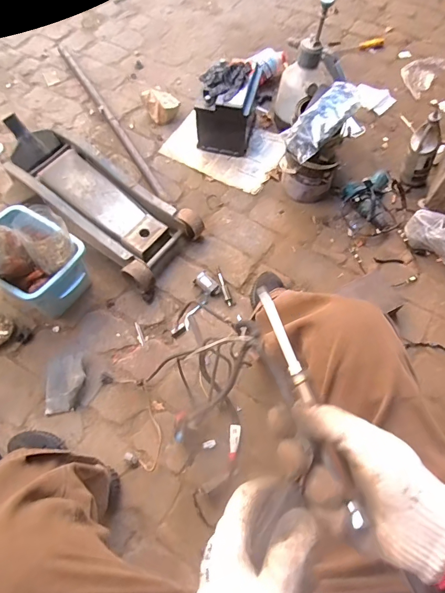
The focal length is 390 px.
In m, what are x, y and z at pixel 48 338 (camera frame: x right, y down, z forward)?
(-0.452, 0.108, 1.015)

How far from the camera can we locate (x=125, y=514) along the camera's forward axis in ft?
2.740

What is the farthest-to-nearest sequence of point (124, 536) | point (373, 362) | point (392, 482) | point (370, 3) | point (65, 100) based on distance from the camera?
1. point (370, 3)
2. point (65, 100)
3. point (124, 536)
4. point (373, 362)
5. point (392, 482)

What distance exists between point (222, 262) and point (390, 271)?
47.0 cm

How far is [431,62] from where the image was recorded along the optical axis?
1390mm

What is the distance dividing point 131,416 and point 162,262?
0.421m

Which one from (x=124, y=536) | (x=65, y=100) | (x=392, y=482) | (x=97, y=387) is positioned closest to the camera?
(x=392, y=482)

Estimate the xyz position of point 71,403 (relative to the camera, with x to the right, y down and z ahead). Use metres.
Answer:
(-0.357, 0.251, 0.920)

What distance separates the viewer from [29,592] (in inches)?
14.73

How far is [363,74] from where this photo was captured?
55.18 inches

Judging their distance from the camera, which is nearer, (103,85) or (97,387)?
(97,387)

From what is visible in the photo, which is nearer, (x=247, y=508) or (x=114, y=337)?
(x=247, y=508)

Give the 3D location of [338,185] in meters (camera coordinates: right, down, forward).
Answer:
(0.366, -0.351, 1.236)

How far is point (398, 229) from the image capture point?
3.742ft

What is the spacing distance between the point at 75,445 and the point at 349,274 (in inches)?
32.48

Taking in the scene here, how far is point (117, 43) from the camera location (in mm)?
1499

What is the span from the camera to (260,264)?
1101 millimetres

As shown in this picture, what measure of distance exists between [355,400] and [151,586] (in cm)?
31.8

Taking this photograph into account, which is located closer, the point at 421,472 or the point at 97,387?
the point at 421,472

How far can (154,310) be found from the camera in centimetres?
104.5

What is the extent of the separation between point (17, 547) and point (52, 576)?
0.159 ft

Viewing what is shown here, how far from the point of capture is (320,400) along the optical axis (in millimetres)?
509

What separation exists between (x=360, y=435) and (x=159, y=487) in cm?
69.4
